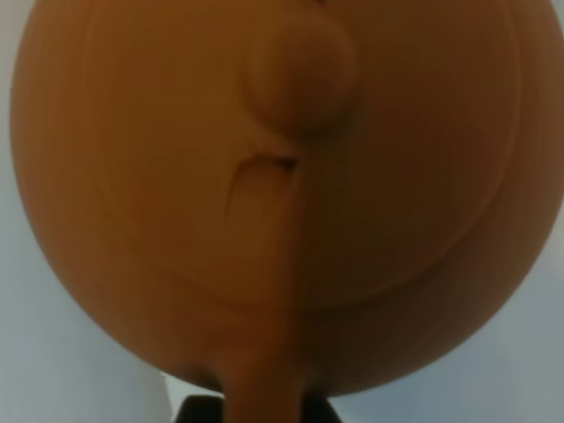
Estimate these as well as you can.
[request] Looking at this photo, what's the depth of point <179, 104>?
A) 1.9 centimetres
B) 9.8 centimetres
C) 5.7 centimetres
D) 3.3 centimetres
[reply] B
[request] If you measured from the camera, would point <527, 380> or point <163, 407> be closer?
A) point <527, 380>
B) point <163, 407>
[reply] A
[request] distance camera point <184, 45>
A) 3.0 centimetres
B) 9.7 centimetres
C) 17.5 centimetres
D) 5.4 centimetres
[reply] B
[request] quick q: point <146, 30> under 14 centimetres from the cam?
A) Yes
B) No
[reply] A
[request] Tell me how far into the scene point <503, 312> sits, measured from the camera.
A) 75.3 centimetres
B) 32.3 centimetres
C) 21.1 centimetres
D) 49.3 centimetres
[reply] C
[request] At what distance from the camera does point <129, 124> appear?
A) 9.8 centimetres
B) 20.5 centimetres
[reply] A
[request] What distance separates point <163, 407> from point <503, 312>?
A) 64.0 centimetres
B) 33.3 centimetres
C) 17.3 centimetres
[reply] C
